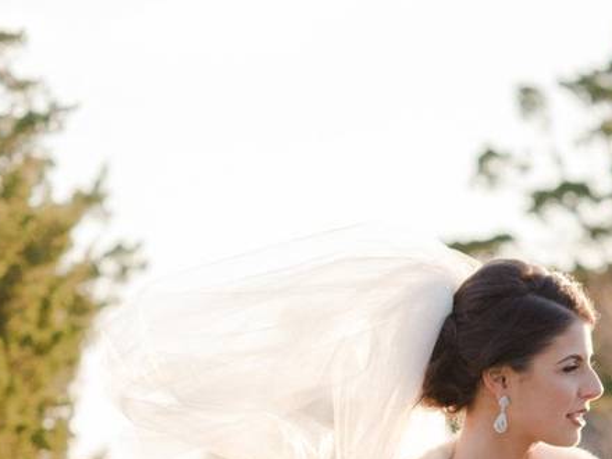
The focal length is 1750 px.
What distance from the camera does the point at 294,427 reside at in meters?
4.45

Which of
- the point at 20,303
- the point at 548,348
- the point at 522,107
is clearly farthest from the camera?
the point at 522,107

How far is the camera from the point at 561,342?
159 inches

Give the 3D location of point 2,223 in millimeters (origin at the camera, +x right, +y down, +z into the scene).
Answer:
(-2045, -43, 11960)

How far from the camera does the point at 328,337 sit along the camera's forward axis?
436 centimetres

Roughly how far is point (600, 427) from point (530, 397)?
13.1m

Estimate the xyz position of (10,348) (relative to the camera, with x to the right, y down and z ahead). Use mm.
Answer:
(-2064, 832, 12412)

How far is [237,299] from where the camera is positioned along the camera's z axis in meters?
4.46

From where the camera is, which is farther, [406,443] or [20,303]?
[20,303]

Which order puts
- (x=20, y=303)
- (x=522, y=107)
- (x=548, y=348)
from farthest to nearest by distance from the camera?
(x=522, y=107)
(x=20, y=303)
(x=548, y=348)

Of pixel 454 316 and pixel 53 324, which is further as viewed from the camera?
pixel 53 324

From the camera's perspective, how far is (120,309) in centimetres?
444

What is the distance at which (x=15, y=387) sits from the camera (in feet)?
40.1

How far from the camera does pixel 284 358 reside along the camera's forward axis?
14.4ft

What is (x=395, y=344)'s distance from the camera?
4.23 m

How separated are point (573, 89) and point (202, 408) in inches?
713

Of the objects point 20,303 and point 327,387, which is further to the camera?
point 20,303

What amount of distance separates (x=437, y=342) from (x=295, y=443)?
0.50 metres

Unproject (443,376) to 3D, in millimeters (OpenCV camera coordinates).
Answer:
(331, 355, 4224)

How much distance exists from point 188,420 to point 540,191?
18260 millimetres

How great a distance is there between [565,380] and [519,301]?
0.72 feet

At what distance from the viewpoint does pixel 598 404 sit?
20.9 meters

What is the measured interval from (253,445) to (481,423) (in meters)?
0.64
